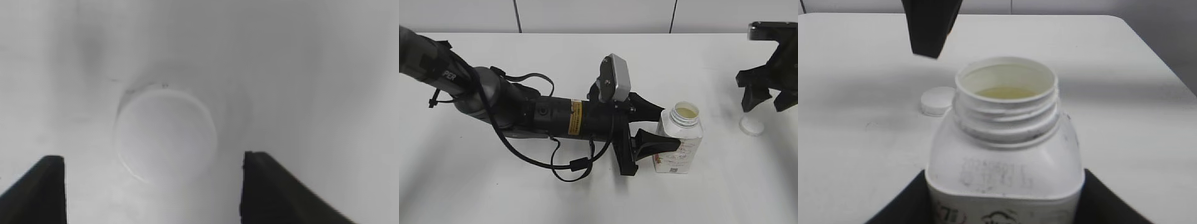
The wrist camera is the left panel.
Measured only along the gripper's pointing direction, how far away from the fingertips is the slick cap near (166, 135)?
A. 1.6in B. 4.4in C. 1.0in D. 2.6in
A.
